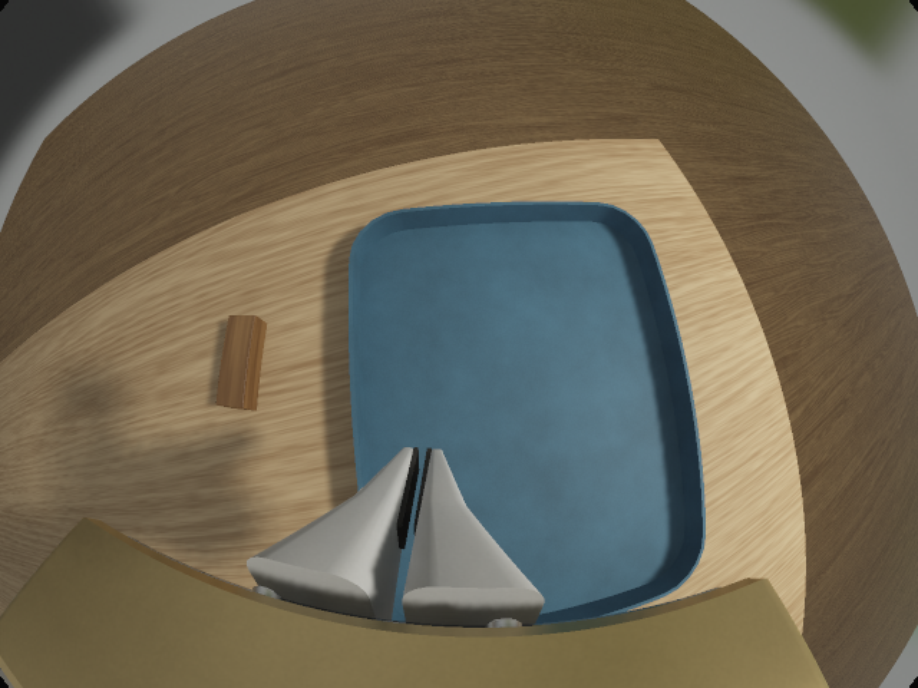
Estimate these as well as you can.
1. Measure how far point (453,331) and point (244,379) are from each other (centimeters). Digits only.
13
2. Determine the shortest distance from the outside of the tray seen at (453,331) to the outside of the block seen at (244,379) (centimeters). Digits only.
7
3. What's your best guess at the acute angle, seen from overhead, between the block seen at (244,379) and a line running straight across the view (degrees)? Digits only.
89
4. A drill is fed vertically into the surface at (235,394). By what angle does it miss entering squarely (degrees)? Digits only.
2
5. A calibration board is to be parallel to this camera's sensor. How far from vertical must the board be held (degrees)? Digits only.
75
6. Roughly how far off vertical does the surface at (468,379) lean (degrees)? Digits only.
90
